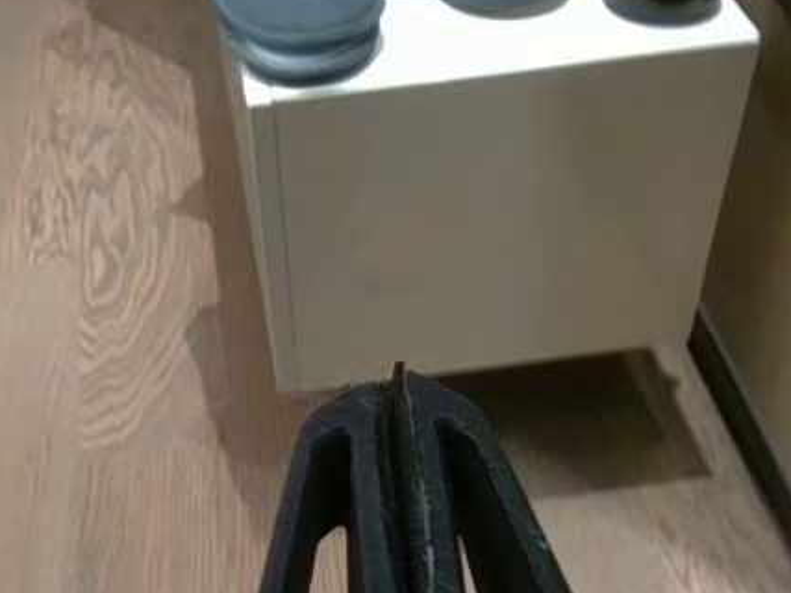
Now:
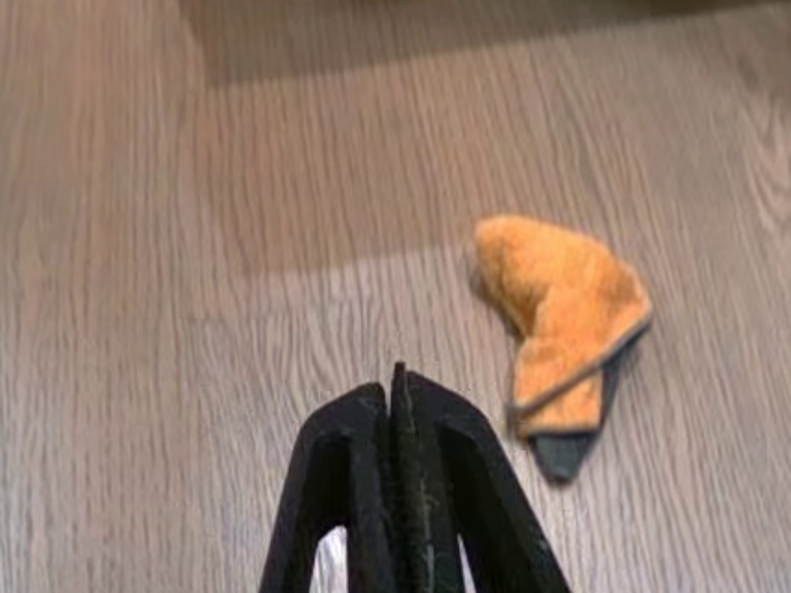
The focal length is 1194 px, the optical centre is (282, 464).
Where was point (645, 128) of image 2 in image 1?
[590, 572]
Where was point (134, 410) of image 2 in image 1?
out of view
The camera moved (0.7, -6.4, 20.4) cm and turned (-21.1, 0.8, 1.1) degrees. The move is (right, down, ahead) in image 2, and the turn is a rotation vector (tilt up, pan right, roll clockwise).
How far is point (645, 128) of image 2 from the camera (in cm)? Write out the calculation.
In image 1: (590, 572)
Lens distortion: small
With the camera's turn undone = (590, 572) rotated by (21.1, -0.8, -1.1) degrees = (581, 117)
Disparity in x = 581 - 645 = -64 px
Pixels from centre = 581 - 282 = 299 px
Depth = (focal length * move right - pixels from centre * move ahead) / disparity = (1194 * 0.7 - 299 * 20.4) / (-64) = (835.8 - 6099.6) / (-64) = -5263.8 / (-64) = 82.2 cm
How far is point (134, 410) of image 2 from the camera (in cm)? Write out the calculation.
In image 1: out of view, so can't triangulate
Depth: about 75.5 cm
